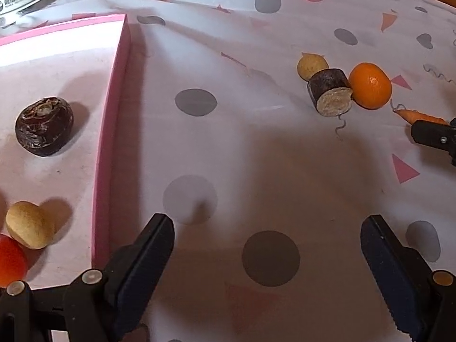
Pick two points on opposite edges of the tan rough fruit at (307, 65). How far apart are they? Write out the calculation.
Real span ≈ 2.6 cm
Opposite edges: (297, 72), (322, 56)
Span in pixels = √((322 - 297)² + (72 - 56)²) = 30 px
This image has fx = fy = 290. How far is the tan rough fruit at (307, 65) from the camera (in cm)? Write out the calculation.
Distance from the camera = focal length · real span / span in pixels = 290 · 2.6 / 30 = 25.1 cm
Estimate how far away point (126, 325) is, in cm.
6.2
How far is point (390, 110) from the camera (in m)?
0.25
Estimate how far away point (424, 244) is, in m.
0.16
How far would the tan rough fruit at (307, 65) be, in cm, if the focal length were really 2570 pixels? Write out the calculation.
Distance from the camera = focal length · real span / span in pixels = 2570 · 2.6 / 30 = 222.7 cm
